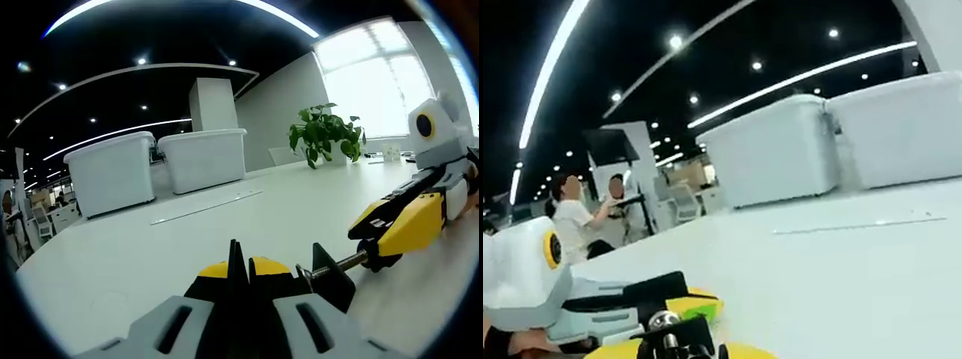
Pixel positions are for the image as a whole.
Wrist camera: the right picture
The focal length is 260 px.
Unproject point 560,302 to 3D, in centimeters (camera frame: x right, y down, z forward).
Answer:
(-11.5, 8.5, 14.1)

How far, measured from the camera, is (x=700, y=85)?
4.77m

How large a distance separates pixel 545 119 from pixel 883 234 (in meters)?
4.81

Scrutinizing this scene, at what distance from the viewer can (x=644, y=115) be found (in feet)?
16.31

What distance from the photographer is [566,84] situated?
10.295 feet

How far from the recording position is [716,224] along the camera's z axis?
0.68 metres

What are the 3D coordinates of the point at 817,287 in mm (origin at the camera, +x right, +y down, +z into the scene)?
(88, 93, 206)

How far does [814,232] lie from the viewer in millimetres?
376

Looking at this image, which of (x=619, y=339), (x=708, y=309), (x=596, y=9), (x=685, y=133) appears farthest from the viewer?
(x=685, y=133)

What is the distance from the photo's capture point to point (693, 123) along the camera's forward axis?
5.21 metres

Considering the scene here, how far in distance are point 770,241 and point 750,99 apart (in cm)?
499.5

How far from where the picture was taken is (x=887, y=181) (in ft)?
1.84

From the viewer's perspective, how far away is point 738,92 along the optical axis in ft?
16.70

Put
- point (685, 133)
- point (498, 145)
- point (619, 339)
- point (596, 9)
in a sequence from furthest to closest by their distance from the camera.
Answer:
point (685, 133) → point (498, 145) → point (596, 9) → point (619, 339)

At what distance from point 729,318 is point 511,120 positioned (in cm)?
440.1

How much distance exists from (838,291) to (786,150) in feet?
1.83

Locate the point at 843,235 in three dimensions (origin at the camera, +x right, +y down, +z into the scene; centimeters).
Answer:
(17.0, 7.1, 32.6)

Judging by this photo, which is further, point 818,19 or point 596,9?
point 818,19

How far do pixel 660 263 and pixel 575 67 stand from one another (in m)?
3.55

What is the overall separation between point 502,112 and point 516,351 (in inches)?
161.88

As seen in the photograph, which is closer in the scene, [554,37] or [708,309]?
[708,309]

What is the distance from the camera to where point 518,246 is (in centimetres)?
11.9
